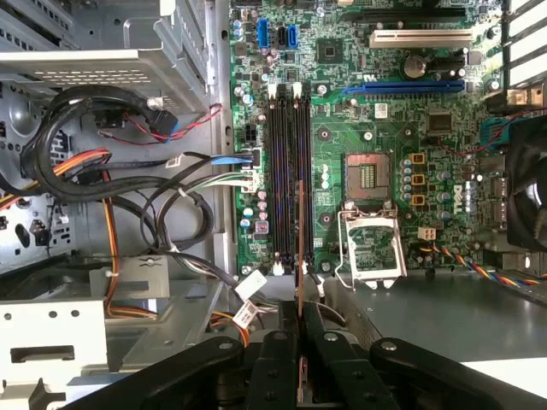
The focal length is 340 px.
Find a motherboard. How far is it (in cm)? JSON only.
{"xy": [357, 94], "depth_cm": 29.6}
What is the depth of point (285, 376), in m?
0.09
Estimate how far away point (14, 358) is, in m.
0.16
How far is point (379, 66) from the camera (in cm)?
29.5
